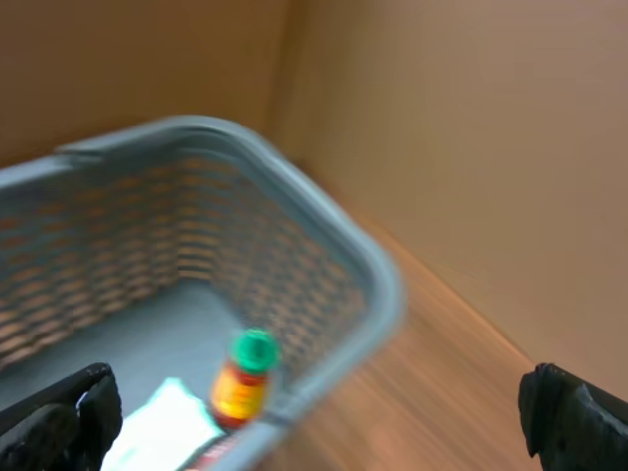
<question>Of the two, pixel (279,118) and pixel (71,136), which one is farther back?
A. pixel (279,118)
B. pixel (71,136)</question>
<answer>A.</answer>
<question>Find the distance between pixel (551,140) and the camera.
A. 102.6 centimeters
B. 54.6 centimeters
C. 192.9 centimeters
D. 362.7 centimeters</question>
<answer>B.</answer>
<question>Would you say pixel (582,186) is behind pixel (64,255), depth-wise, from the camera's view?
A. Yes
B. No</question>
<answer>A.</answer>
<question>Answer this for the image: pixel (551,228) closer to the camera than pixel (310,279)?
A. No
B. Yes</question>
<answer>A.</answer>
